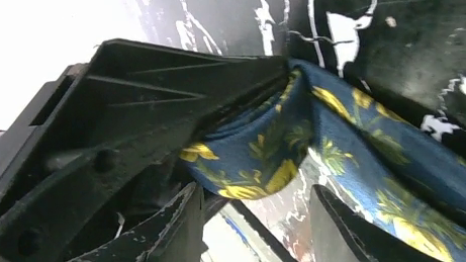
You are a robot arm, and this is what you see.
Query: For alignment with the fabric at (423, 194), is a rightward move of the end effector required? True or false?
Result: True
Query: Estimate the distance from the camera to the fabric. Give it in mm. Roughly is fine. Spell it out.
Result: One hundred thirty millimetres
